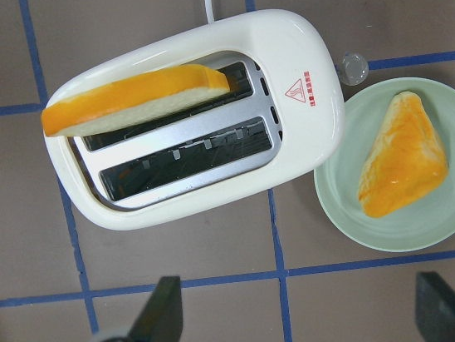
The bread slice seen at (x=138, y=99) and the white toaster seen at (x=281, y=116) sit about 11 cm from each other.
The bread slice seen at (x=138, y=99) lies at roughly 20 cm from the camera.
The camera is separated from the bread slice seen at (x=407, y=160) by 40 cm.
